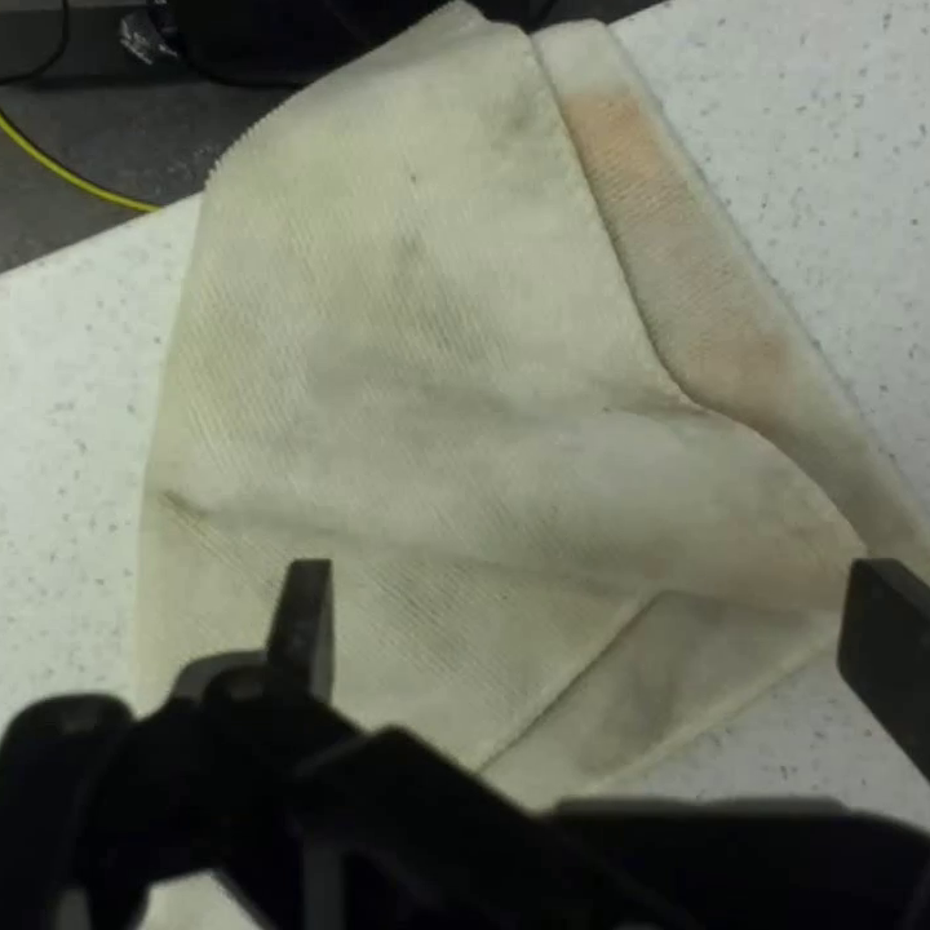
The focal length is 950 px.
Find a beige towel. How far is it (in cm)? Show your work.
Location: (508, 404)
Opposite edges: (231, 150), (632, 764)
Span in the image = √((632 − 231)² + (764 − 150)²) = 733 px
True span ≈ 19.9 cm
Depth = focal length × true span ÷ span in the image = 950 × 19.9 ÷ 733 = 25.8 cm
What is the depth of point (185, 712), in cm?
11.7
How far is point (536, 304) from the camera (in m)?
0.255
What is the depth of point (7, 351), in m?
0.260
